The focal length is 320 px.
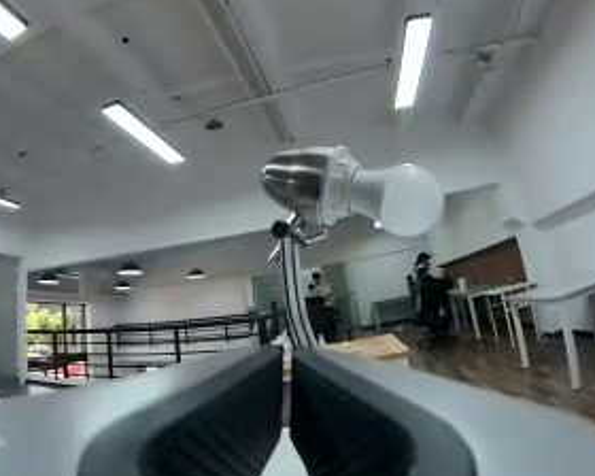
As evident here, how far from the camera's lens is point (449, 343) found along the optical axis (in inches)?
191.71

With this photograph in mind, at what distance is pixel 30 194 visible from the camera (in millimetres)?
5064

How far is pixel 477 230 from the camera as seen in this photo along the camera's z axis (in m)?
5.01

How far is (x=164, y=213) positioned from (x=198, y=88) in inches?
83.09

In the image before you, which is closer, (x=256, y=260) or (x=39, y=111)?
(x=39, y=111)

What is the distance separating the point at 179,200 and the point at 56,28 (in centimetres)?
289.6

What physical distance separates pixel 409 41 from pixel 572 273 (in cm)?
307.9

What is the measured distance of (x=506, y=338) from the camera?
4.13 metres

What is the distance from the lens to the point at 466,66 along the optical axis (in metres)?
3.15

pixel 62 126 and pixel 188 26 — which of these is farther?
pixel 62 126

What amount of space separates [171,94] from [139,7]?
128.8 centimetres

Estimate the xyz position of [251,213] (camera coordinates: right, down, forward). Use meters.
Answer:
(-0.643, -0.339, 4.440)

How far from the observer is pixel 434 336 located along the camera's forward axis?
204.59 inches

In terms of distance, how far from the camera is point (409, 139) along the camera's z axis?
163.86 inches

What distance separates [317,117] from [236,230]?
1.93 metres

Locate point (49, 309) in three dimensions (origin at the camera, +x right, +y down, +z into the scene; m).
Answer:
(-4.501, 1.436, 4.971)

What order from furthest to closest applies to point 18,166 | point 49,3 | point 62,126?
1. point 18,166
2. point 62,126
3. point 49,3

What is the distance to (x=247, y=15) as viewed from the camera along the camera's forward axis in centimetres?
226.7

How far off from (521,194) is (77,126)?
5.99m

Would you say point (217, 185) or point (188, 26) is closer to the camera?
point (188, 26)

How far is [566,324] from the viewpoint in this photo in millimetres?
2022

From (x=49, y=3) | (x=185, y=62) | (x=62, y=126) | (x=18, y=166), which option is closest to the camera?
(x=49, y=3)

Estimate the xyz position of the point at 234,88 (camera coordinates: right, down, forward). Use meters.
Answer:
(-0.737, -1.743, 3.409)
